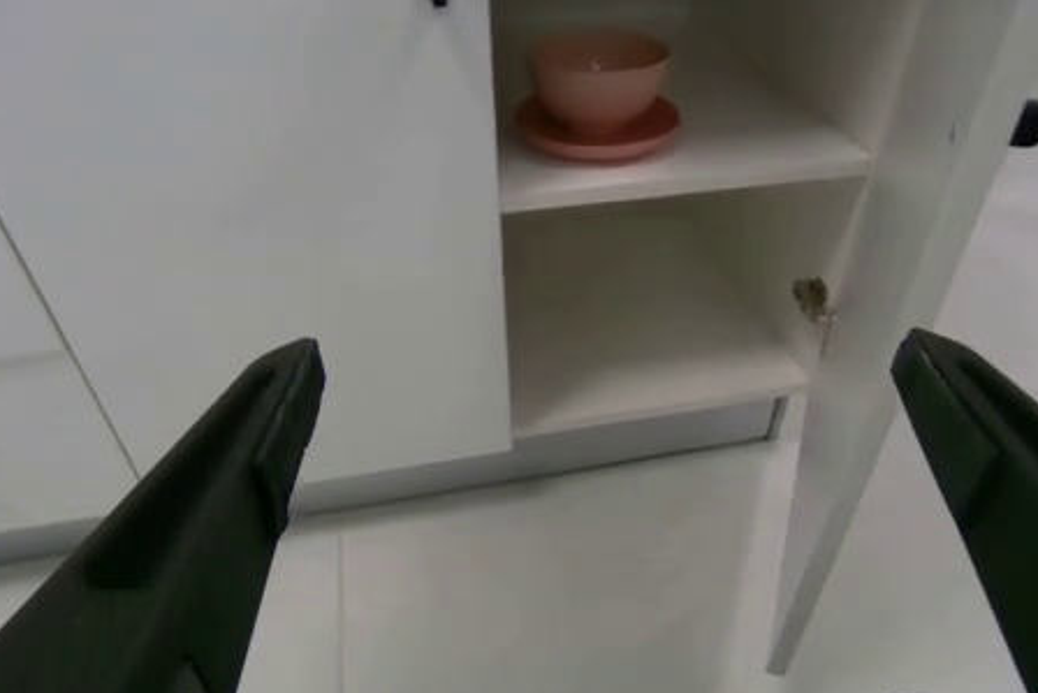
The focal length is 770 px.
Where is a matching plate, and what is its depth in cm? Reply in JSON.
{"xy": [598, 137], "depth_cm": 71.5}
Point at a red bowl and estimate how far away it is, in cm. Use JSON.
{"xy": [598, 77], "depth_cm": 68.7}
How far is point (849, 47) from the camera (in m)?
0.727
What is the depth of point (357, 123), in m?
0.575
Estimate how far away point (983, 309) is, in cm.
122.0
